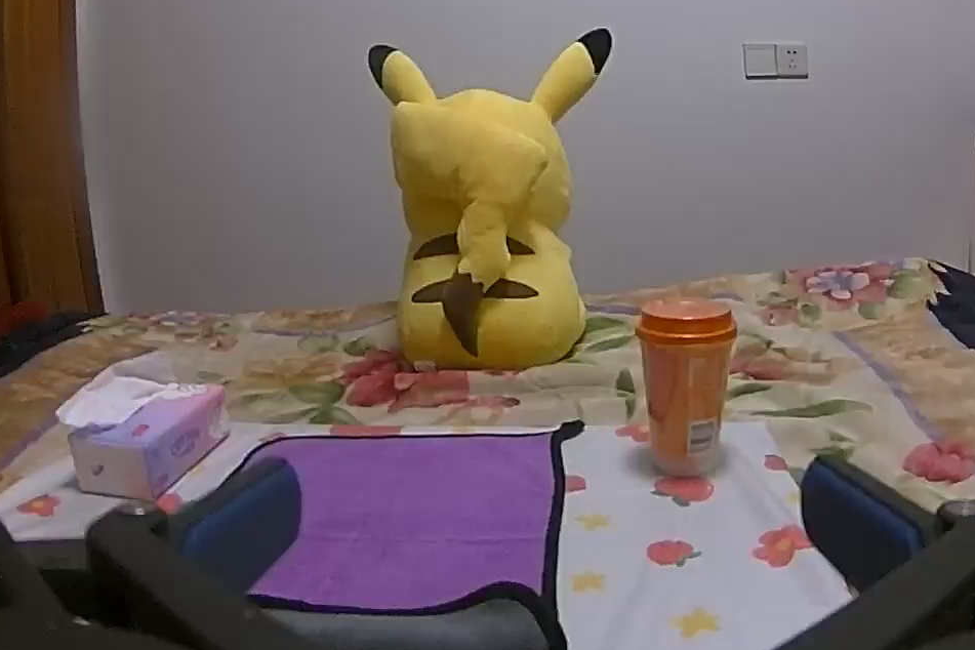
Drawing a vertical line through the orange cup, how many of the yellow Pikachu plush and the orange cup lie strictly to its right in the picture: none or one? none
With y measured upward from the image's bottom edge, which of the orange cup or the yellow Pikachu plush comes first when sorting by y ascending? the orange cup
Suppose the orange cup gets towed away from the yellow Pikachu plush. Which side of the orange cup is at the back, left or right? left
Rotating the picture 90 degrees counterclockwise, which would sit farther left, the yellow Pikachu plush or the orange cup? the yellow Pikachu plush
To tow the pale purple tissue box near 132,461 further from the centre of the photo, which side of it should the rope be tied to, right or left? left
